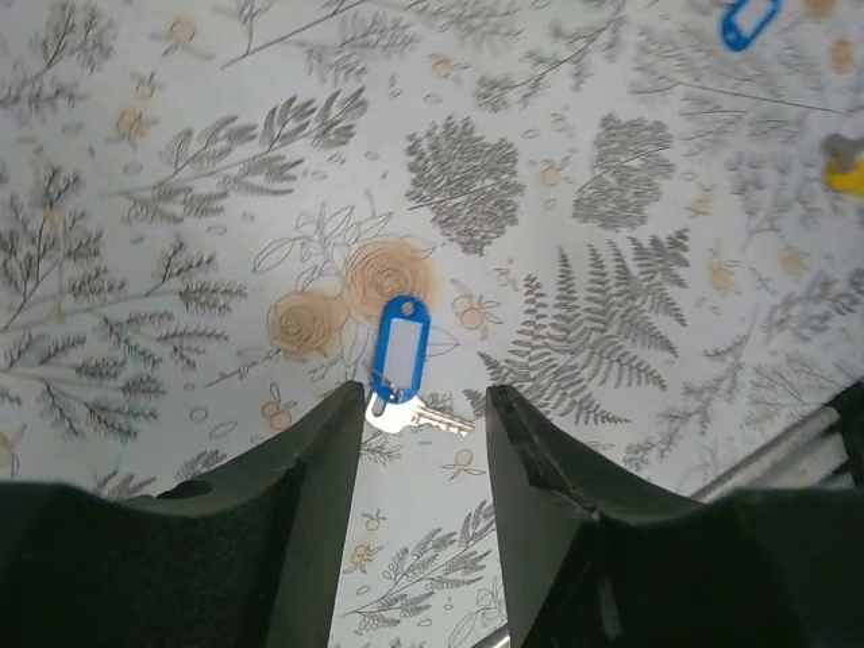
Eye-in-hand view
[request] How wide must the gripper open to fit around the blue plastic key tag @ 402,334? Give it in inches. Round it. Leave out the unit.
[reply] 1
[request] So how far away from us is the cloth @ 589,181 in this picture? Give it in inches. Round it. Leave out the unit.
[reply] 10
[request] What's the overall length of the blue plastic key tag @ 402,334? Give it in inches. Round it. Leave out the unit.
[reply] 2
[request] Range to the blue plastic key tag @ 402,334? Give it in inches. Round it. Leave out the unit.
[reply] 9
